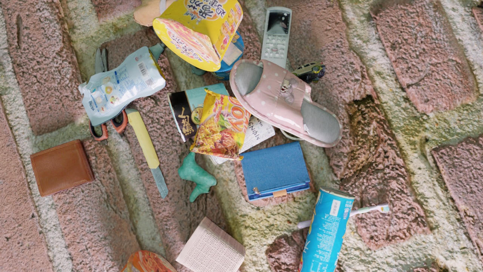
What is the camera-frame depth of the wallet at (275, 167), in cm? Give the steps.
Edges: (244, 177), (305, 164)
Real size across the view ~ 13.2 cm
Size in the image = sqrt((305 - 244)**2 + (177 - 164)**2) = 62 px
Focal length ~ 350 px
Depth = focal length * real size / size in the image = 350 * 13.2 / 62 = 74.5 cm
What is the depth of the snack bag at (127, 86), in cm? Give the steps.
Edges: (84, 109), (159, 65)
Real size across the view ~ 18.9 cm
Size in the image = sqrt((159 - 84)**2 + (109 - 65)**2) = 87 px
Depth = focal length * real size / size in the image = 350 * 18.9 / 87 = 76.0 cm
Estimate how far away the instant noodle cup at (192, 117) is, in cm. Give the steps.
Edges: (171, 113), (229, 95)
Real size across the view ~ 12.6 cm
Size in the image = sqrt((229 - 171)**2 + (113 - 95)**2) = 61 px
Depth = focal length * real size / size in the image = 350 * 12.6 / 61 = 72.3 cm
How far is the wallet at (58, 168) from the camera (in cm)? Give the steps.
Edges: (35, 177), (88, 159)
Real size across the view ~ 12.5 cm
Size in the image = sqrt((88 - 35)**2 + (177 - 159)**2) = 56 px
Depth = focal length * real size / size in the image = 350 * 12.5 / 56 = 78.1 cm
